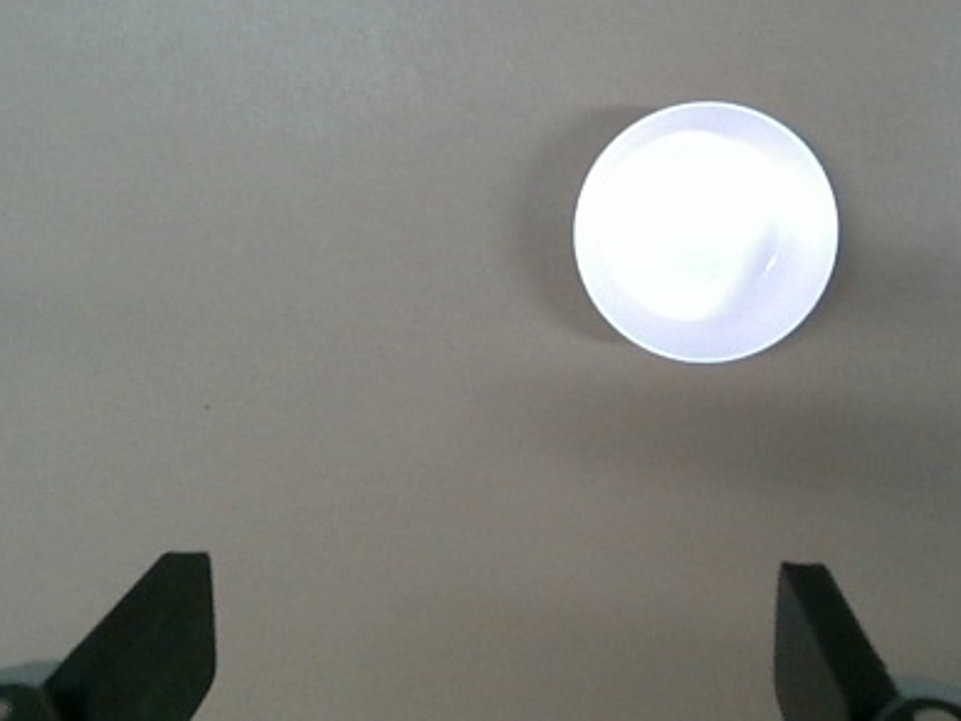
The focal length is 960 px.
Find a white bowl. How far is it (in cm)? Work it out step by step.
Position in the image: (705, 208)
Edge pixels: (574, 232), (836, 232)
Size in pixels = 836 − 574 = 262 px
Real size ≈ 12.3 cm
Depth = focal length × real size / size in pixels = 960 × 12.3 / 262 = 45.1 cm
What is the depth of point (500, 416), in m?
0.49
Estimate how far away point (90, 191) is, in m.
0.48
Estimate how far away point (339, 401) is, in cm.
49.3
